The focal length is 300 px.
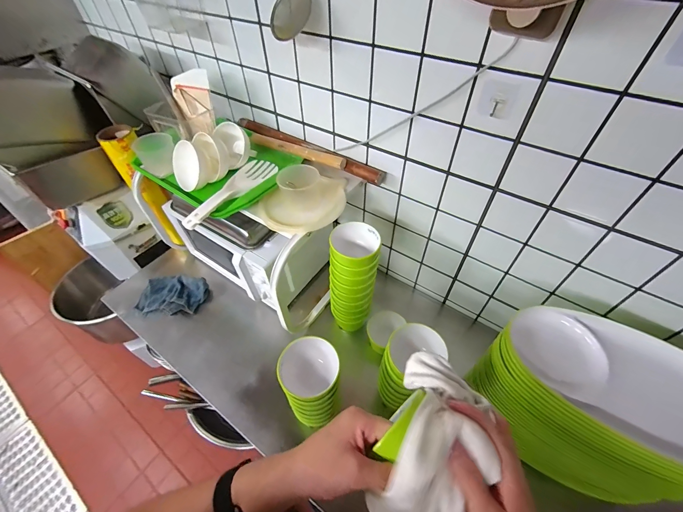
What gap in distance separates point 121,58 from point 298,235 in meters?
0.789

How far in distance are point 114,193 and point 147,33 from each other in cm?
52.7

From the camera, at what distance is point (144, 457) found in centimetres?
138.1

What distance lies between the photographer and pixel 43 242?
4.029 ft

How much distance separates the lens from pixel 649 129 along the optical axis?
0.436 m

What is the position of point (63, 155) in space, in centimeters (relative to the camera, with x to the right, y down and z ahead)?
(-82.0, -29.6, 89.5)

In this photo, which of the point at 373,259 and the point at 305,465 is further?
the point at 373,259

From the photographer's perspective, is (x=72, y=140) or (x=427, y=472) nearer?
(x=427, y=472)

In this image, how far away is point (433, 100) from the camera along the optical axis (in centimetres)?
57.5

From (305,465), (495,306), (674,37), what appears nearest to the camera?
(305,465)

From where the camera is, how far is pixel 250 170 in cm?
77.5

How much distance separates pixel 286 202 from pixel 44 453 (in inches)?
73.43

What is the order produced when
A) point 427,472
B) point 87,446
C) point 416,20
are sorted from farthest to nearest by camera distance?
point 87,446 → point 416,20 → point 427,472

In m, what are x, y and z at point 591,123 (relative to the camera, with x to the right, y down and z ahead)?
(0.389, -0.207, 0.471)

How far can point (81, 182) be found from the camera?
975 mm

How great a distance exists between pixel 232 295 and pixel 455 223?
726 millimetres

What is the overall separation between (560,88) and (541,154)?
0.353 feet

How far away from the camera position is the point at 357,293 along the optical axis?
28.41 inches

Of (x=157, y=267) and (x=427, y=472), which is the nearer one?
(x=427, y=472)

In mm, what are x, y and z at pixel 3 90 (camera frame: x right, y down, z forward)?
(-824, -404, 738)

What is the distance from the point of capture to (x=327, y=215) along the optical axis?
676 millimetres

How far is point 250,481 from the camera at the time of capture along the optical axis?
12.20 inches

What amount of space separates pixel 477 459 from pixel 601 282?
55.4cm
